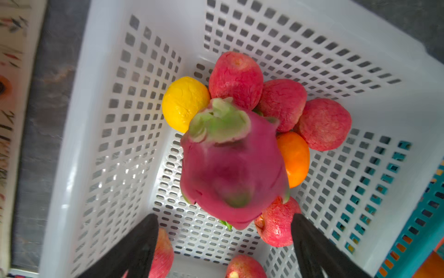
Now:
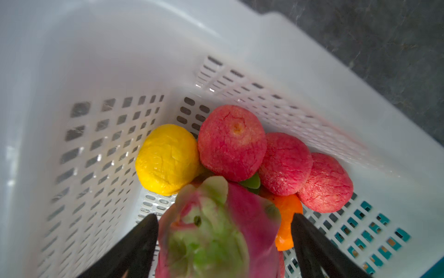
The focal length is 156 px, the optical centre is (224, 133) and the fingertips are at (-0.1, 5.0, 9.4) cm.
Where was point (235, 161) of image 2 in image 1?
[238, 82]
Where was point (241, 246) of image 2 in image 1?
[244, 116]
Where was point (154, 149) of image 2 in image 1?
[176, 89]
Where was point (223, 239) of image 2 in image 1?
[229, 113]
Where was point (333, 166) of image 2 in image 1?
[329, 101]
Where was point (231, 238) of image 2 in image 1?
[235, 113]
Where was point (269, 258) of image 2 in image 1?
[268, 135]
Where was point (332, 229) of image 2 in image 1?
[342, 169]
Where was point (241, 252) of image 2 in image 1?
[243, 119]
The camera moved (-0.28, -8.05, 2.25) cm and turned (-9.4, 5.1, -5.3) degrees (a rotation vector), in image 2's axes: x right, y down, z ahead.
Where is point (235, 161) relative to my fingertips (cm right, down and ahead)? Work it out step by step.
Match in image 1: (238, 82)
Lens distortion: small
Without the rotation = (238, 82) rotated by (9.4, -5.1, 5.3) degrees = (231, 53)
Shift in y = 53 - 161 = -108 px
Pixels from centre = 53 - 133 = -80 px
Depth = (focal length · move down - pixels from centre · move ahead) / shift = (156 · (-8.05) - (-80) · 2.25) / (-108) = (-1255.8 - (-180)) / (-108) = -1075.8 / (-108) = 10.0 cm
Right of the camera ≈ 0.8 cm
Down from the camera ≈ 1.6 cm
From the fingertips = (right, down, depth) - fingertips = (0.8, 1.6, 10.0) - (-0.1, 5.0, 9.4) = (0.9, -3.4, 0.6) cm
Between the fingers? no
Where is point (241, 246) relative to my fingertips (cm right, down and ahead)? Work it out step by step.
Match in image 1: (244, 116)
Lens distortion: small
Without the rotation = (244, 116) rotated by (9.4, -5.1, 5.3) degrees = (233, 91)
Shift in y = 91 - 246 = -155 px
Pixels from centre = 91 - 133 = -42 px
Depth = (focal length · move down - pixels from centre · move ahead) / shift = (156 · (-8.05) - (-42) · 2.25) / (-155) = (-1255.8 - (-94.5)) / (-155) = -1161.3 / (-155) = 7.5 cm
Right of the camera ≈ 0.8 cm
Down from the camera ≈ 5.1 cm
From the fingertips = (right, down, depth) - fingertips = (0.8, 5.1, 7.5) - (-0.1, 5.0, 9.4) = (0.9, 0.1, -1.9) cm
Between the fingers? yes
